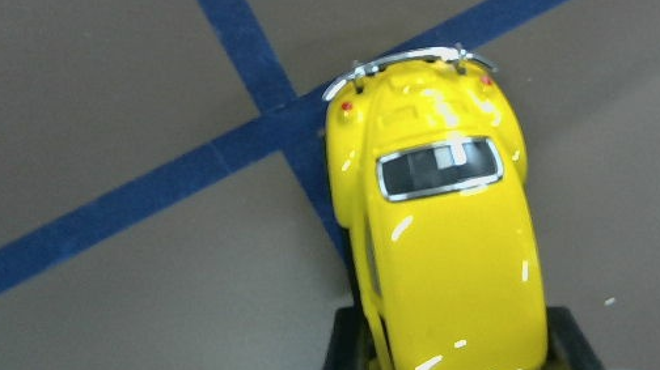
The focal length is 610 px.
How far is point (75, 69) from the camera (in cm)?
13.8
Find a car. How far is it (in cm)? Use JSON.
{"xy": [426, 154], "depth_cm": 12.4}
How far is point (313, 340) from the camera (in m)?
0.165
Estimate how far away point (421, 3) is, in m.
0.150
